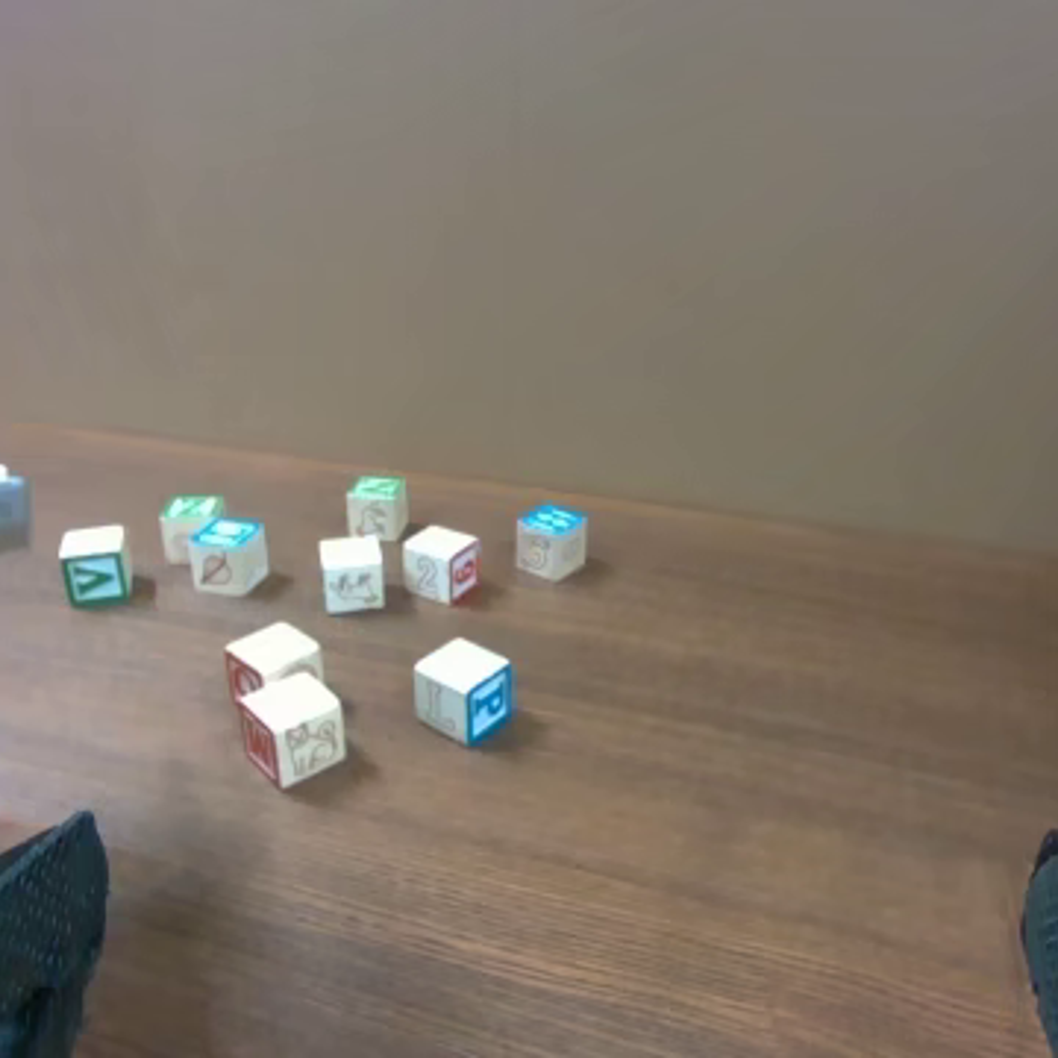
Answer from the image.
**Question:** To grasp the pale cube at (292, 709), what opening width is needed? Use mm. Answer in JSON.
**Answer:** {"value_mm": 42}

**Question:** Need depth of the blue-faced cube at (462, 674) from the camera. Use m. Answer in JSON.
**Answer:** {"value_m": 0.398}

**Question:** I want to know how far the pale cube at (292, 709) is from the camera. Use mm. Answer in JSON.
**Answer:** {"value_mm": 372}

